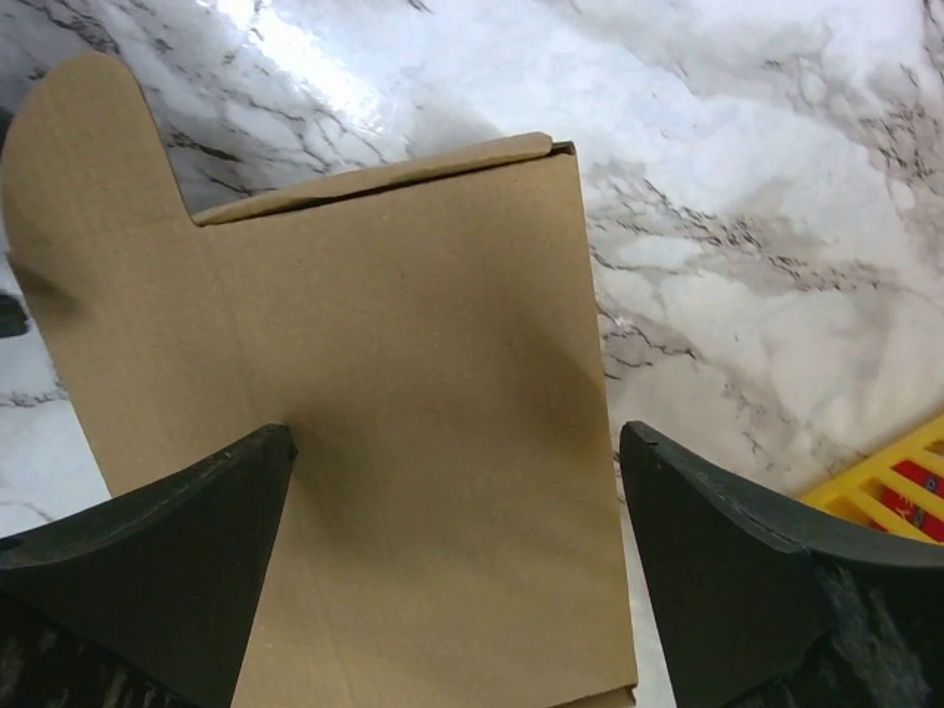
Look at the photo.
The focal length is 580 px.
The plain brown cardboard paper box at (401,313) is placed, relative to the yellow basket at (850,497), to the left in this shot.
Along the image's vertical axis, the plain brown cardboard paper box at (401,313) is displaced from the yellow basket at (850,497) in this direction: up.
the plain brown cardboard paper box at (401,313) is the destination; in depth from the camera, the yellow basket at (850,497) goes closer
